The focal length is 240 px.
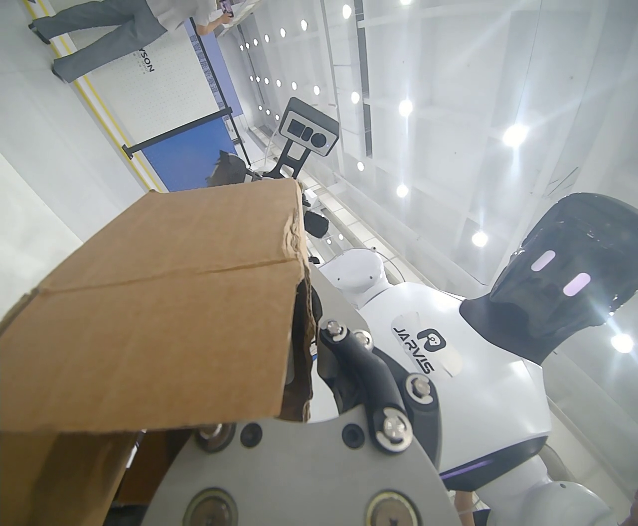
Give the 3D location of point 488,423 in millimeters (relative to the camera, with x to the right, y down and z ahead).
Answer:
(206, 175, 252)

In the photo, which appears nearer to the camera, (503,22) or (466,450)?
(466,450)

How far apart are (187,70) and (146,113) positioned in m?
0.59

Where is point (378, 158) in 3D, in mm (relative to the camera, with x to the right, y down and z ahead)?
(1609, -2388, 5149)

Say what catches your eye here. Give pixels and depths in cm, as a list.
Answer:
- cardboard wall (164, 309): 6.4 cm

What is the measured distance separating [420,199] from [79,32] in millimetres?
5189

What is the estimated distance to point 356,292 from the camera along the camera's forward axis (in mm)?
507

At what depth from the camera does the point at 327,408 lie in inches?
13.65

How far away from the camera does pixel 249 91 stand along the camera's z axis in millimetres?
6141

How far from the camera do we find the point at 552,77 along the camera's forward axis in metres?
2.45

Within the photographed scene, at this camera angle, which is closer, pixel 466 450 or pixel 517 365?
pixel 466 450

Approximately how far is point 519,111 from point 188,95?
403.4 centimetres

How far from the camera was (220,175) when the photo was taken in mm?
220

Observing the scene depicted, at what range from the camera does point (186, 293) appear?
6.8 cm

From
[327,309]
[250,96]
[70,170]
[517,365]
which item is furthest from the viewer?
[250,96]

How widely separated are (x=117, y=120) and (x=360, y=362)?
127.74 inches

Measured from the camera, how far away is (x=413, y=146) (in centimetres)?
431.9

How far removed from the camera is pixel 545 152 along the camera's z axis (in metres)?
2.85
